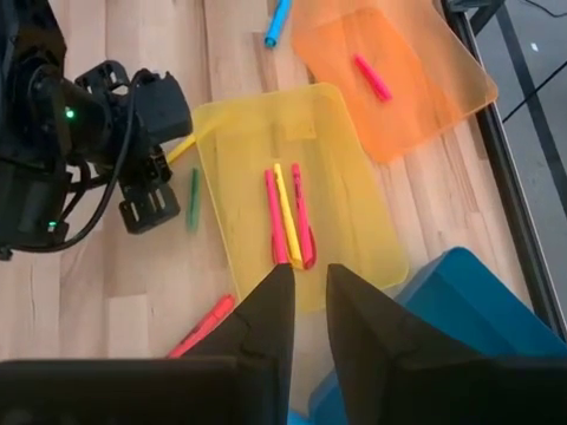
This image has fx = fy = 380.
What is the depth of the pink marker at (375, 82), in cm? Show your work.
Actual span ≈ 8.2 cm
Edges: (357, 54), (387, 99)
Span in pixels = √((387 − 357)² + (99 − 54)²) = 54 px
Depth = focal length × actual span / span in pixels = 380 × 8.2 / 54 = 57.7 cm
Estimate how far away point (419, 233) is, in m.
0.505
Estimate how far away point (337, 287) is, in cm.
9.0
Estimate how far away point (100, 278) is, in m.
0.429
